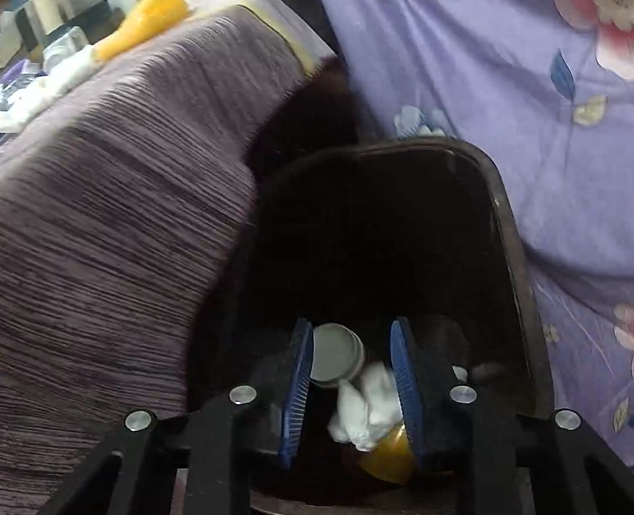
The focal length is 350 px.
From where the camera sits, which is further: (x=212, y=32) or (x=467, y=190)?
(x=467, y=190)

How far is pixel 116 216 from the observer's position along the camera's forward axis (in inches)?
4.85

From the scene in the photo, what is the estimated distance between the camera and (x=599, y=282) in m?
0.30

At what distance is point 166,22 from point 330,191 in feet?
0.71

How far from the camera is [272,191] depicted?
30.3 centimetres

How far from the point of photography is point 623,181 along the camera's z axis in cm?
24.3

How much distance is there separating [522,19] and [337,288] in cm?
38.4

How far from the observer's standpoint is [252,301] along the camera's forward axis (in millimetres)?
280

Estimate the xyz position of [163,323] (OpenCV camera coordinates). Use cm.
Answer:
(-7.1, 3.1, 14.9)

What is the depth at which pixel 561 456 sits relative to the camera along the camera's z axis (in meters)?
0.05

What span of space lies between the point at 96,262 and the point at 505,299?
228mm

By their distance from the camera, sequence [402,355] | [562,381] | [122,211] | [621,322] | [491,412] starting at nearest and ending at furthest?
[491,412]
[402,355]
[122,211]
[621,322]
[562,381]

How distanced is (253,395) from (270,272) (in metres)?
0.23

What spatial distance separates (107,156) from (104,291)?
2.10 inches

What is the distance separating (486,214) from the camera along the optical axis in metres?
0.25

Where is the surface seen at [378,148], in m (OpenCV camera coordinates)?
(0.055, -0.100, 0.308)

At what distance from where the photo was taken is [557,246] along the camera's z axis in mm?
327

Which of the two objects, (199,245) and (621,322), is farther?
(621,322)

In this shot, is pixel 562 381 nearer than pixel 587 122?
No

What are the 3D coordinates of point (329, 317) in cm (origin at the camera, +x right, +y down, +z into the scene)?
(1.3, 6.8, 39.3)

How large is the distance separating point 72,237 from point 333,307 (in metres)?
0.32

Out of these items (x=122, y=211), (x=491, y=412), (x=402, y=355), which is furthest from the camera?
(x=122, y=211)

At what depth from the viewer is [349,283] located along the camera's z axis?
41.0 cm
